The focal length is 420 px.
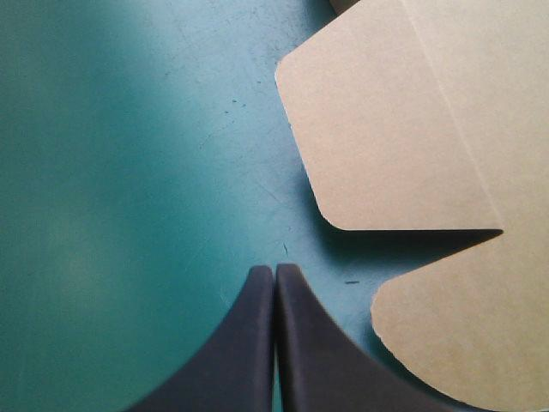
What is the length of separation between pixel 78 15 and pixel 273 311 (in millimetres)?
460

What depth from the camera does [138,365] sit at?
275mm

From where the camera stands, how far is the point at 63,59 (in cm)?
42.1

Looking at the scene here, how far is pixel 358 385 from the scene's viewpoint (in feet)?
0.210

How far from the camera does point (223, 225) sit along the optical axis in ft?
1.031

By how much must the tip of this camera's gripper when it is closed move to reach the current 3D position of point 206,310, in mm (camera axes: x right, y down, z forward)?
(-45, 53, 166)

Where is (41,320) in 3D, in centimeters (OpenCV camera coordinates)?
(-15.9, 9.4, 29.7)

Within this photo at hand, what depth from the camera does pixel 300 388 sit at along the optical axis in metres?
0.064

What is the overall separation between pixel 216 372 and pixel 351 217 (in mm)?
207

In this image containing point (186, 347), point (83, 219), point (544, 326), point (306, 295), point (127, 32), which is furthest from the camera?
point (127, 32)

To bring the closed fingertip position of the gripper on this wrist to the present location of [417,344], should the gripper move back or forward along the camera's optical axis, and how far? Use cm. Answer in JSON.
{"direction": "forward", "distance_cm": 12.6}

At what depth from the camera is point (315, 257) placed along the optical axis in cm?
29.4

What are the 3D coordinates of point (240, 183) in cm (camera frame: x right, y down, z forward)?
(-2.4, -0.1, 33.0)

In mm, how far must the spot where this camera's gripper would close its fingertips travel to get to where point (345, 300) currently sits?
170

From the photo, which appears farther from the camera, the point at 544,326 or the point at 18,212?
the point at 18,212

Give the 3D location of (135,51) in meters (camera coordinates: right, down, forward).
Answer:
(-0.131, -0.129, 0.414)

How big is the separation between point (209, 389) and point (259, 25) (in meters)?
0.393

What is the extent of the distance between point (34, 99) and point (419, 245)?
361mm

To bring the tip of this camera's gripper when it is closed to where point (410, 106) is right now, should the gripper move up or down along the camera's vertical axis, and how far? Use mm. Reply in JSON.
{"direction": "up", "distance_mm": 81}

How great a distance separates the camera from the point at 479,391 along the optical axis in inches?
9.08

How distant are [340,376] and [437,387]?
0.206 metres

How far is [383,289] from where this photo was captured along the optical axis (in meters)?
0.260

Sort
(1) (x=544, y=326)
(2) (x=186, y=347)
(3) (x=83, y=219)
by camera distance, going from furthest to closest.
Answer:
(3) (x=83, y=219), (2) (x=186, y=347), (1) (x=544, y=326)

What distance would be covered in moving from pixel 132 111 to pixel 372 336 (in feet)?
0.888

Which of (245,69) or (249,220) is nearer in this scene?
(249,220)

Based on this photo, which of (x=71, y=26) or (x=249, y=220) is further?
(x=71, y=26)

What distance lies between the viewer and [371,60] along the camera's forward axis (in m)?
0.282
